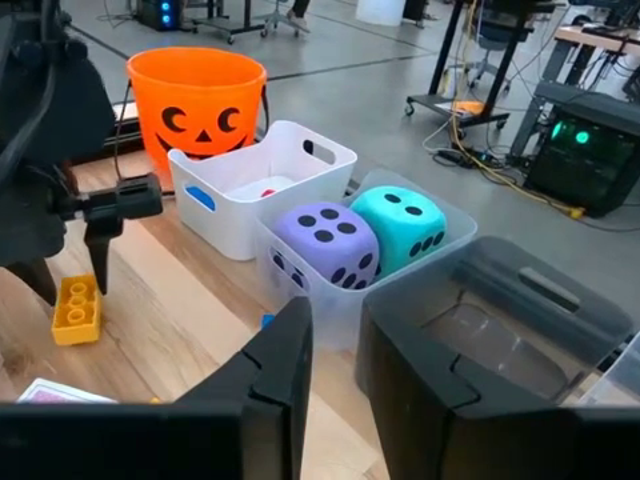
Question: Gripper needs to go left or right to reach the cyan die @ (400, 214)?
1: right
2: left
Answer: 1

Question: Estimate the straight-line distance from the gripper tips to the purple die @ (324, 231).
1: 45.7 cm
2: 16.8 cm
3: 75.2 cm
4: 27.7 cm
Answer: 4

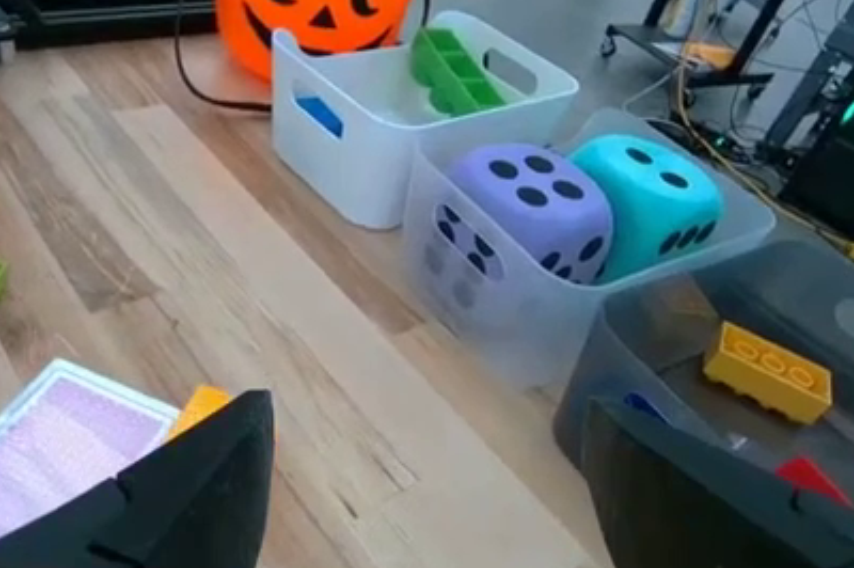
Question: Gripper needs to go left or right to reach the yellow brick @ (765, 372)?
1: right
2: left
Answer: 1

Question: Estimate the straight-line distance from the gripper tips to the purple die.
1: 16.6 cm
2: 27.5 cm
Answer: 2

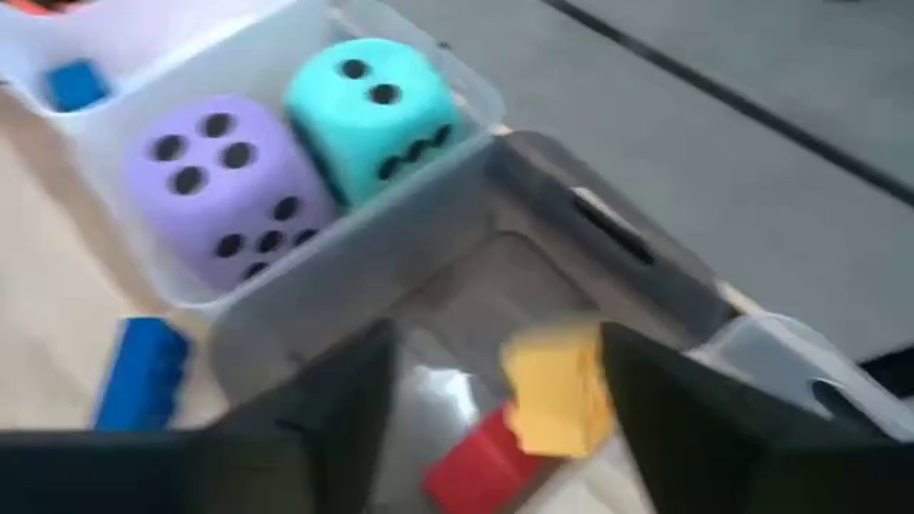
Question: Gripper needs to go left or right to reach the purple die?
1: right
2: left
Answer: 2

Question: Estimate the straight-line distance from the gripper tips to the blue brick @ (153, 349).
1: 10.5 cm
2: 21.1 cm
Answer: 2

